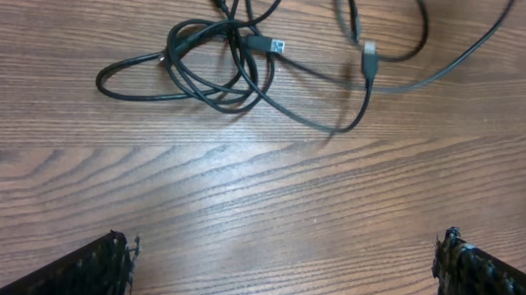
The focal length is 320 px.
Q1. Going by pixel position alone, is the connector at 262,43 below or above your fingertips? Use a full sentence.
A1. The connector at 262,43 appears above the fingertips in the picture.

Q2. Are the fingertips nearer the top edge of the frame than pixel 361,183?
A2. No.

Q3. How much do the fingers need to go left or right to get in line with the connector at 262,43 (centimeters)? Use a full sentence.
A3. Laterally, the connector at 262,43 lies away from the gripper tips by 2.6 cm to the left.

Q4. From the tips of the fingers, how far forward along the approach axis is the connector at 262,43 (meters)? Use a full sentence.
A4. Measured along the approach axis, the fingertips are short of the connector at 262,43 by 0.262 m.

